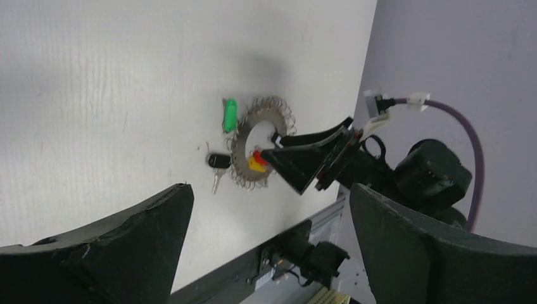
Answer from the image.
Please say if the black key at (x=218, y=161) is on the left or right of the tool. left
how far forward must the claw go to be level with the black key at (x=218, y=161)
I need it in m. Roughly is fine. around 0.18 m
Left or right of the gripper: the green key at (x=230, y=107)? left
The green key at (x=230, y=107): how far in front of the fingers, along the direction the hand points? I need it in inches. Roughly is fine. around 9 in
